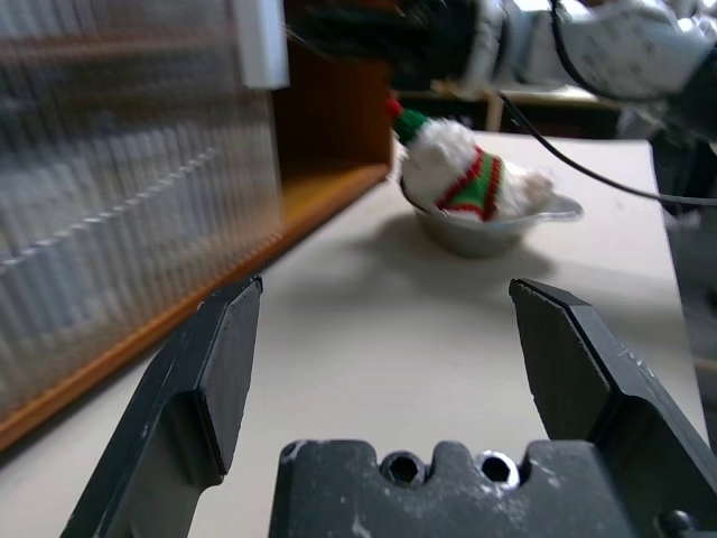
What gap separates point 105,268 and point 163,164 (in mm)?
65

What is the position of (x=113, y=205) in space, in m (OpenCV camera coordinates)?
(-0.127, -0.033, 0.226)

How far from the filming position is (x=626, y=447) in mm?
70

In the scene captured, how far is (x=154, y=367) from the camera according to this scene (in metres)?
0.070

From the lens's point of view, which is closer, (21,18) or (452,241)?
(21,18)

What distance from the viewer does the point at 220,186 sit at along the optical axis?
0.946 feet

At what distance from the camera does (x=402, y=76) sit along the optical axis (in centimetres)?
32.0

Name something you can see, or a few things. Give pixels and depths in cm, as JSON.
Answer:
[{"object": "toy", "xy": [458, 175], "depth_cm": 34.9}, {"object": "steel bowl", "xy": [493, 230], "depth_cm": 33.9}]

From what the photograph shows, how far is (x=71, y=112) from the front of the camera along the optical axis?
0.647 feet

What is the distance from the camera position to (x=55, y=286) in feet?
0.693

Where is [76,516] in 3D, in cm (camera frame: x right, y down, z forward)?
(-3.6, 3.2, 5.6)

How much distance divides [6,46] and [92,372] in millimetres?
158

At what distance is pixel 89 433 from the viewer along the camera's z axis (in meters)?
0.213

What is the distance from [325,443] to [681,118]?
33.1cm

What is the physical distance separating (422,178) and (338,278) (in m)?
0.108

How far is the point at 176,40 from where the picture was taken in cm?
23.4

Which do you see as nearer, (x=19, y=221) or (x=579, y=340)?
(x=579, y=340)

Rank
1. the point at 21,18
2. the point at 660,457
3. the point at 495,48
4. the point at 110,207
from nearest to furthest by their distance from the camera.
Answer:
1. the point at 660,457
2. the point at 21,18
3. the point at 110,207
4. the point at 495,48
